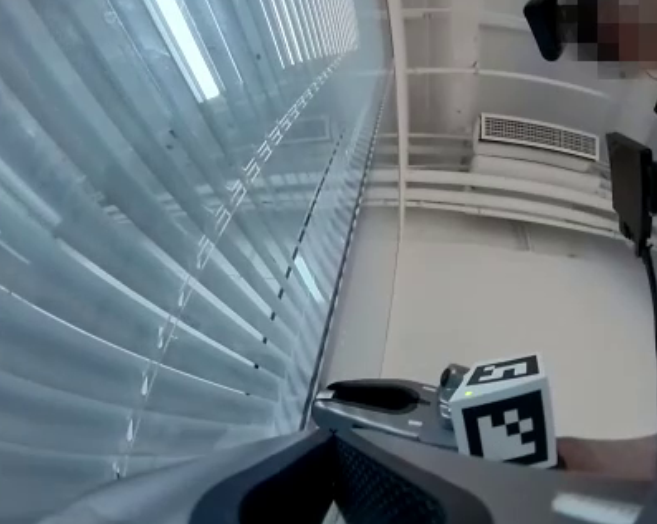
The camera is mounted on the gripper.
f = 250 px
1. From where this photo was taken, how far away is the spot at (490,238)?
Approx. 195.5cm.
